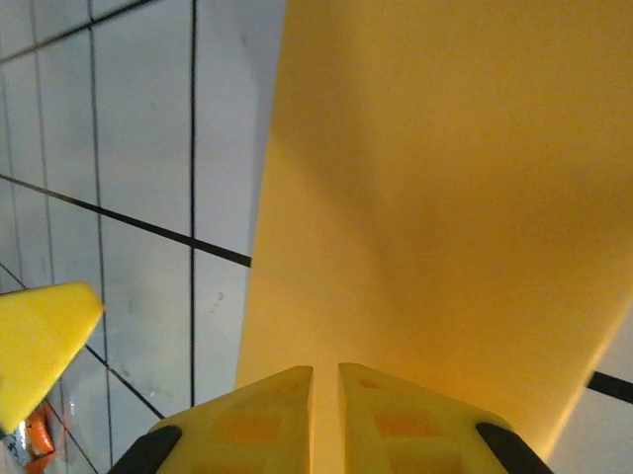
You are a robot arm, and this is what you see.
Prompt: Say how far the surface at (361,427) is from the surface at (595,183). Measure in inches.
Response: 2.4 in

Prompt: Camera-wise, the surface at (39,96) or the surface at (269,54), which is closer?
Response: The surface at (269,54)

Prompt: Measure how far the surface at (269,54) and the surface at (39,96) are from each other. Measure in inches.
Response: 9.7 in

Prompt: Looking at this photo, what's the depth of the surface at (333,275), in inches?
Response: 4.5 in

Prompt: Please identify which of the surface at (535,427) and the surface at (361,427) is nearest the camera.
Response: The surface at (361,427)

